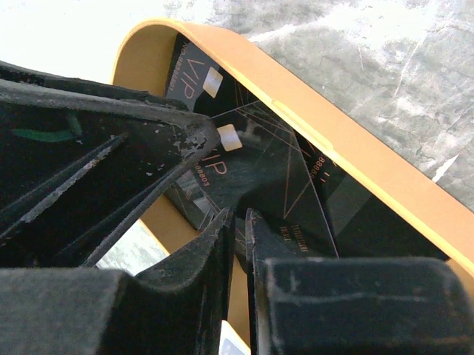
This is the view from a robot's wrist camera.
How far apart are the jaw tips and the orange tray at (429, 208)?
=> ~7.9 centimeters
